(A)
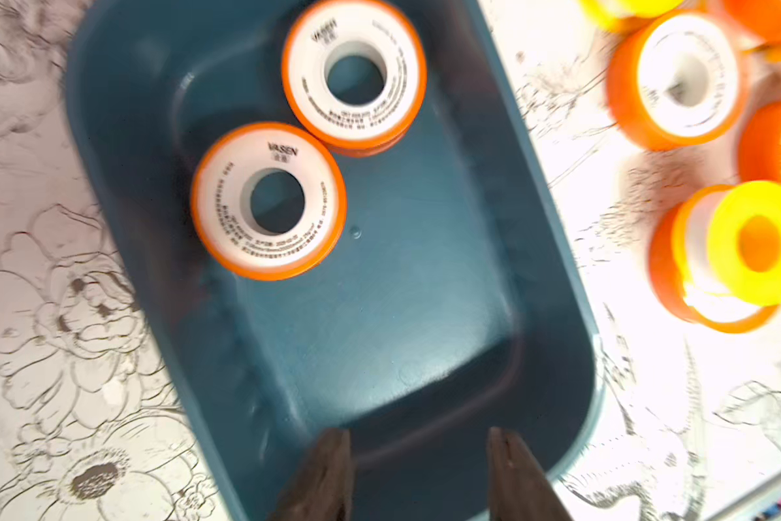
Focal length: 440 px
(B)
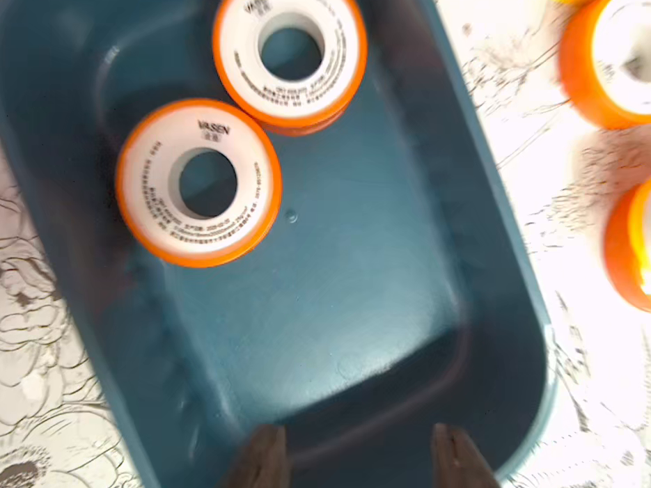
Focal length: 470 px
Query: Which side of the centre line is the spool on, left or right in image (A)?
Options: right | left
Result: left
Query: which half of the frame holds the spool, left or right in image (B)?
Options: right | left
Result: left
